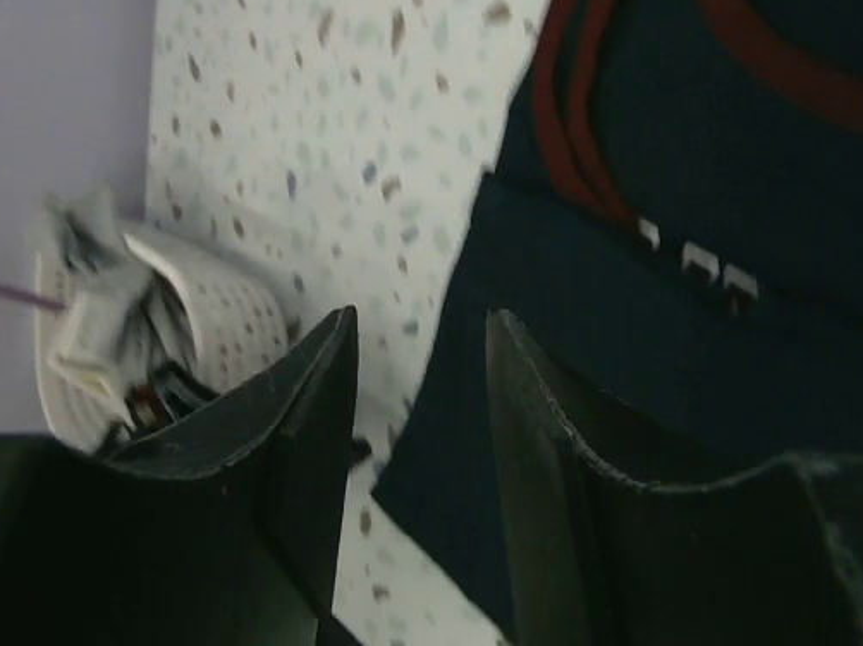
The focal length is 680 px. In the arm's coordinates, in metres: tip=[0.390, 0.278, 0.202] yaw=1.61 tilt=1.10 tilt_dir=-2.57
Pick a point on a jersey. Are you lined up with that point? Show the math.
Jersey: at (791, 182)
Spot straight below the gripper: (736, 286)
Offset right in the picture ≈ 0.022 m
Offset up in the picture ≈ 0.041 m
Picture right, in the arm's axes = (cos(yaw), sin(yaw)) = (cos(1.61), sin(1.61)) = (-0.039, 0.999)
Picture up, in the arm's axes = (-sin(yaw), cos(yaw)) = (-0.999, -0.039)
Move = offset right · picture right + offset up · picture up = 0.022 · (-0.039, 0.999) + 0.041 · (-0.999, -0.039) = (-0.042, 0.020) m
Goal = tip + move = (0.390, 0.278) + (-0.042, 0.020) = (0.348, 0.298) m
Distance to move = √((-0.042)² + 0.020²) = 0.047 m
Lined up (within 0.02 m)? 0.047 ≥ 0.02, so no
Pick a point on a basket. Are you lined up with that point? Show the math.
Basket: at (232, 294)
Spot straight below the gripper: (736, 286)
Offset right in the picture ≈ -0.327 m
Offset up in the picture ≈ -0.018 m
Picture right, in the arm's axes = (cos(yaw), sin(yaw)) = (cos(1.61), sin(1.61)) = (-0.039, 0.999)
Picture up, in the arm's axes = (-sin(yaw), cos(yaw)) = (-0.999, -0.039)
Move = offset right · picture right + offset up · picture up = -0.327 · (-0.039, 0.999) + (-0.018) · (-0.999, -0.039) = (0.031, -0.326) m
Goal = tip + move = (0.390, 0.278) + (0.031, -0.326) = (0.421, -0.048) m
Distance to move = √(0.031² + (-0.326)²) = 0.327 m
Lined up (within 0.02 m)? 0.327 ≥ 0.02, so no
